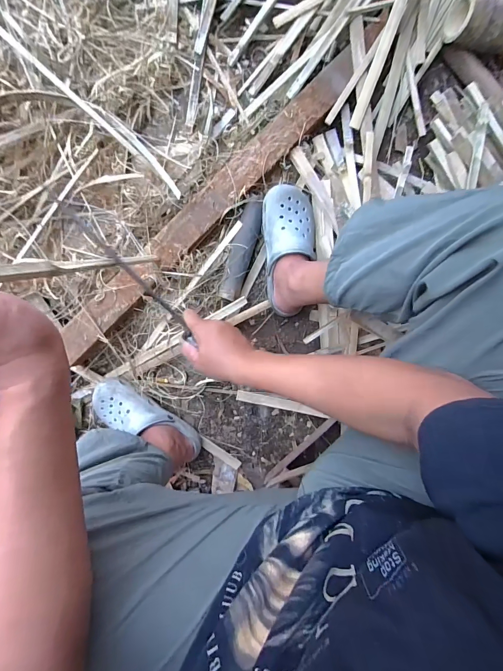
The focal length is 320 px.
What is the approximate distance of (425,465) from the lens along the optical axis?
0.888 ft

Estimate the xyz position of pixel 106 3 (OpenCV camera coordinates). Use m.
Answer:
(-0.300, -0.687, 0.666)

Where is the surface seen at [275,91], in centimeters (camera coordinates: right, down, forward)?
(5.2, -53.6, 70.7)

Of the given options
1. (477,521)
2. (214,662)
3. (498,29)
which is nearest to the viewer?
(214,662)

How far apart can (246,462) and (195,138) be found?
2.457 ft

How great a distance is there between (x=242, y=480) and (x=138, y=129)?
2.774ft

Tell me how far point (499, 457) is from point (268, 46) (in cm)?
87.2

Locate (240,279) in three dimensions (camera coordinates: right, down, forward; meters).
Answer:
(-0.024, -0.123, 0.714)

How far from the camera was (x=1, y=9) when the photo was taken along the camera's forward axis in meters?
0.59

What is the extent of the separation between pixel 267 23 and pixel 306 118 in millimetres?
251

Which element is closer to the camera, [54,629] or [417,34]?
[54,629]

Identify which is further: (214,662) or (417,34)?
(417,34)

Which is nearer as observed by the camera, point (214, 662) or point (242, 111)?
point (214, 662)

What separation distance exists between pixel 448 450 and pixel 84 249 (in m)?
0.71

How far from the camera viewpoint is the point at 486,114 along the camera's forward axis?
0.61 meters

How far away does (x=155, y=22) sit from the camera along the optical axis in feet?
2.17

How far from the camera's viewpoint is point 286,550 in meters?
0.28

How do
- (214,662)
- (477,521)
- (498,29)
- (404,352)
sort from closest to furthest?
(214,662) → (477,521) → (404,352) → (498,29)

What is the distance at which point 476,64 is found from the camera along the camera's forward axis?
0.76 m

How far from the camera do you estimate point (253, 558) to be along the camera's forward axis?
0.985 feet

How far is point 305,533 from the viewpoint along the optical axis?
29.0 centimetres

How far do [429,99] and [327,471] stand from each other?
0.84 meters

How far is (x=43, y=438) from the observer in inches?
9.40
